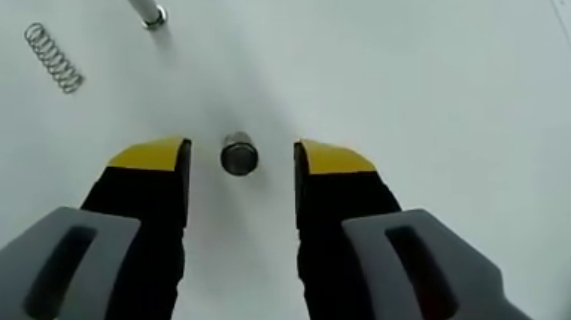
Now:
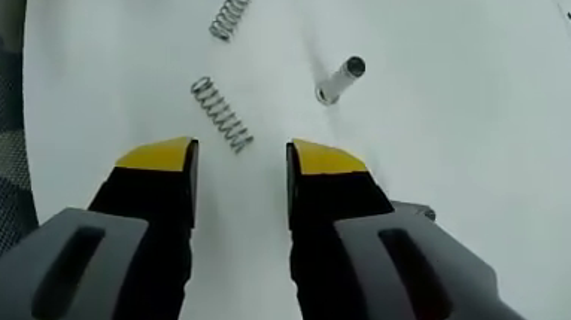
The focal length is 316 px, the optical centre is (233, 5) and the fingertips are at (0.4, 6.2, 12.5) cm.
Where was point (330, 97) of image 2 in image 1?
[151, 22]
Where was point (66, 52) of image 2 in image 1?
out of view
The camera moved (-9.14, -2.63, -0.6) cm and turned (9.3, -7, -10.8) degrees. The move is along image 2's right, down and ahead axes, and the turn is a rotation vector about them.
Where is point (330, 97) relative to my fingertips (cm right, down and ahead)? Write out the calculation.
Match in image 1: (151, 22)
Lens distortion: small
Corrected for the turn = (151, 22) rotated by (-9.3, 7, 10.8) degrees = (183, 61)
Shift in x = 183 - 330 = -147 px
Pixels from centre = 183 - 233 = -50 px
Depth = (focal length * move right - pixels from centre * move ahead) / shift = (316 * (-9.14) - (-50) * (-0.6)) / (-147) = (-2888.24 - 30) / (-147) = -2918.24 / (-147) = 19.9 cm
Right of the camera: about 6.5 cm
Down from the camera: about 6.2 cm
Offset = (right, down, depth) - fingertips = (6.5, 6.2, 19.9) - (0.4, 6.2, 12.5) = (6.1, 0.0, 7.4) cm
Between the fingers? no
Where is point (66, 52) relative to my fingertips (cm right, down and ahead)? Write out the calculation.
Match in image 1: out of view, so can't triangulate
Estimated depth: about 21.9 cm
Right of the camera: about -13.0 cm
Down from the camera: about 3.6 cm
Offset = (right, down, depth) - fingertips = (-13.0, 3.6, 21.9) - (0.4, 6.2, 12.5) = (-13.4, -2.6, 9.4) cm
Between the fingers? no
